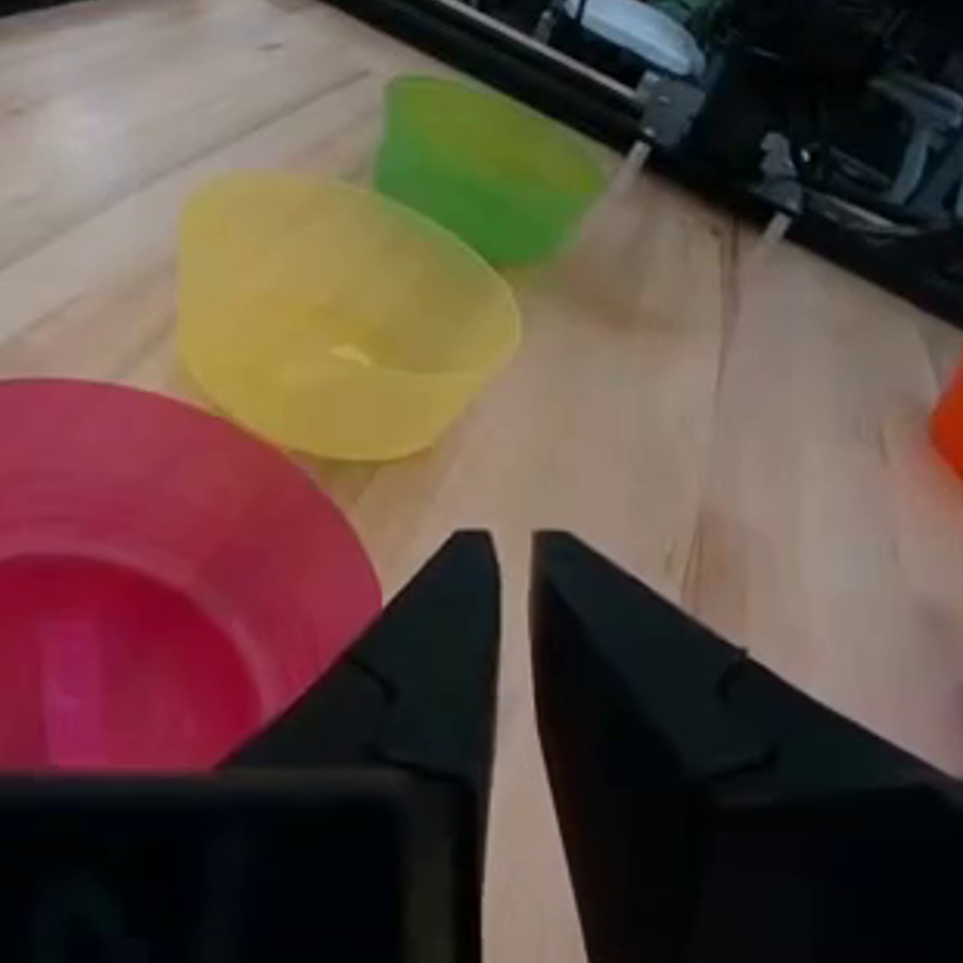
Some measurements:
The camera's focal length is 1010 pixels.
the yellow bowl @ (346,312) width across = 111 millimetres
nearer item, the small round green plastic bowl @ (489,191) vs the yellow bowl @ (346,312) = The yellow bowl
